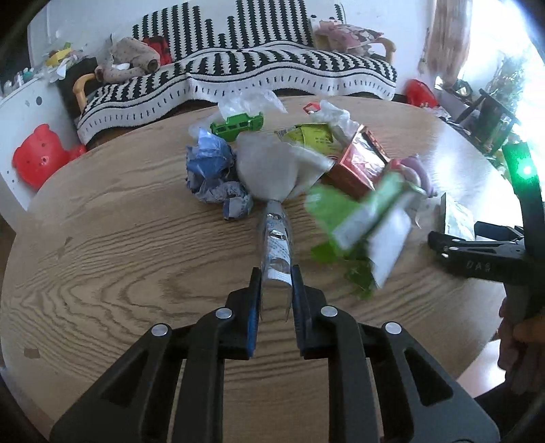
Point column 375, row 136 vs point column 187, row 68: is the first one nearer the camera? yes
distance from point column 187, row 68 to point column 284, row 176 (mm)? roughly 856 mm
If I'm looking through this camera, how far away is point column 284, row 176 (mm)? roughly 167 mm
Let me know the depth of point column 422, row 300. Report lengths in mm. roughly 143 mm
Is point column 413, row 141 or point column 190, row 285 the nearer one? point column 190, row 285
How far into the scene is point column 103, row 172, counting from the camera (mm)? roughly 270 mm
